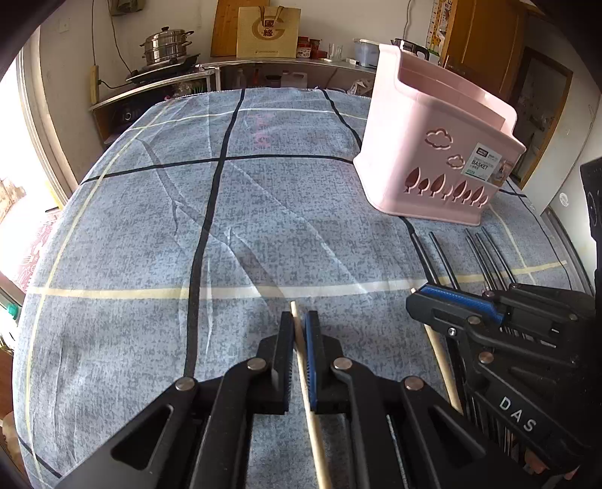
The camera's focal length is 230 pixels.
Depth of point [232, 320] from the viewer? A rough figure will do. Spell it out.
five inches
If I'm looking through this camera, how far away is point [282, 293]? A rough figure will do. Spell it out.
five inches
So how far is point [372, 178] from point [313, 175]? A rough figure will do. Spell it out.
two inches
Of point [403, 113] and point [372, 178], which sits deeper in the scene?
point [372, 178]
